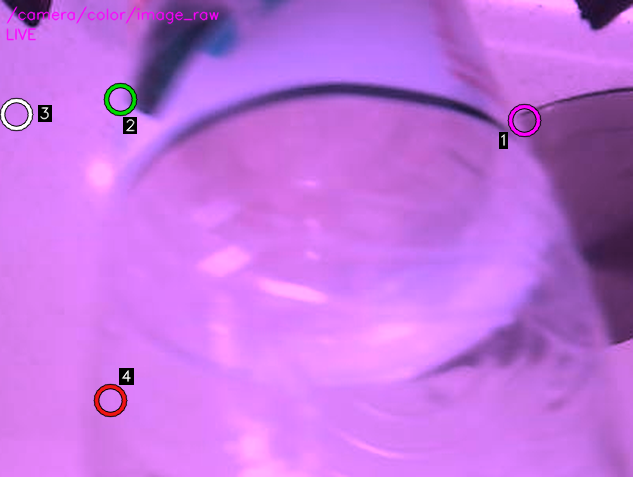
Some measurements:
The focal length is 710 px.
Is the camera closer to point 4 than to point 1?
nope
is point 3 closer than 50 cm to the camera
yep
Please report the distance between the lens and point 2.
approx. 23.7 cm
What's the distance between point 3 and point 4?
approx. 19.7 cm
